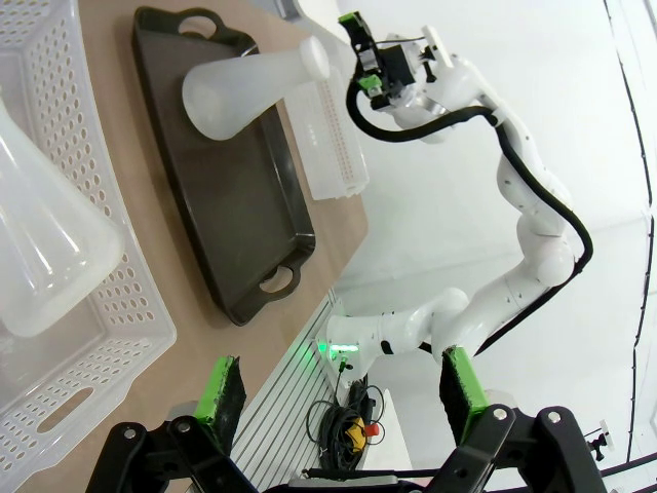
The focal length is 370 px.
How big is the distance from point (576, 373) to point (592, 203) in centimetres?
91.4

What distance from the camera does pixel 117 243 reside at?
0.208 meters

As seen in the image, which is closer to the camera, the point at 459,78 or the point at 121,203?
the point at 121,203

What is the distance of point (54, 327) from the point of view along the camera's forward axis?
0.233 metres

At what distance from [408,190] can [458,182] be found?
0.781 feet

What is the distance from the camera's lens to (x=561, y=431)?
0.080m

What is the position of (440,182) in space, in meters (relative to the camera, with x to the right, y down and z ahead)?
(0.515, -0.316, 1.628)

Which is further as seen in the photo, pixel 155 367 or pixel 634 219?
pixel 634 219

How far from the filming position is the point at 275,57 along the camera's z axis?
374 mm

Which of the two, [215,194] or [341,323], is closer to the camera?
[215,194]

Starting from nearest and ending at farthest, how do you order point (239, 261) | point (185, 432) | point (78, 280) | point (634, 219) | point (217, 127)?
point (185, 432), point (78, 280), point (217, 127), point (239, 261), point (634, 219)

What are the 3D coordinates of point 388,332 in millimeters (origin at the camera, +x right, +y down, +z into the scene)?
(163, 217, 976)

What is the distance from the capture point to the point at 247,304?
1.512ft

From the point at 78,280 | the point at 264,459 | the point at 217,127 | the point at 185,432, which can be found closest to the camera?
the point at 185,432

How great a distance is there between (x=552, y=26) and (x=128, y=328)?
5.860ft

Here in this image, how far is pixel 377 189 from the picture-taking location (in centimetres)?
172.4

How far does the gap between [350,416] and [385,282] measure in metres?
0.937

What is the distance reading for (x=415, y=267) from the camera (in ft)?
5.923

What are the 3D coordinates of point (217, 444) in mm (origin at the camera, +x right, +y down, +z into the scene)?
(-31, 53, 90)

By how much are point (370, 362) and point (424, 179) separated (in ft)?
3.103

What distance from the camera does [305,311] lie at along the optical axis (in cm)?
63.1

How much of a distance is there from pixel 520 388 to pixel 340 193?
1.677 meters

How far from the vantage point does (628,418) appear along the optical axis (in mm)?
1549
